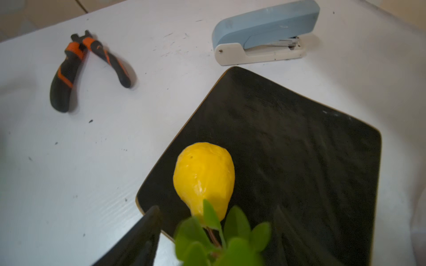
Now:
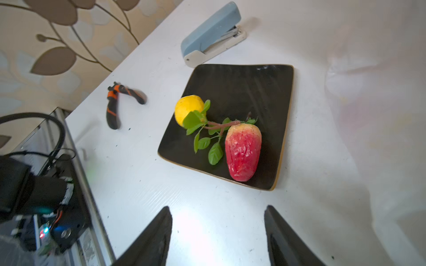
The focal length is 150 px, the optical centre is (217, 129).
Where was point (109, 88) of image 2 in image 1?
[74, 37]
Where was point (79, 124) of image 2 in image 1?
out of view
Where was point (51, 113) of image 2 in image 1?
out of view
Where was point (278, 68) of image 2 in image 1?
[356, 125]
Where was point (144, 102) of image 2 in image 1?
[129, 85]
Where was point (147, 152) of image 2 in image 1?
[113, 178]
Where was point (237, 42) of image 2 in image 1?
[290, 57]
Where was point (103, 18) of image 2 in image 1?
out of view
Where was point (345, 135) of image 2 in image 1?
out of view
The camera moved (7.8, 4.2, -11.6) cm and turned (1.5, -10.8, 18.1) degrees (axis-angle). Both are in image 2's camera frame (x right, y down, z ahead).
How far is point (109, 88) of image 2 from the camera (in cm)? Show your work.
In image 1: (74, 37)
Lens distortion: small, but non-square pixels can throw off triangulation
Depth ≈ 41.2 cm
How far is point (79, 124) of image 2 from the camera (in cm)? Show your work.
In image 1: out of view, so can't triangulate
Depth ≈ 41.3 cm
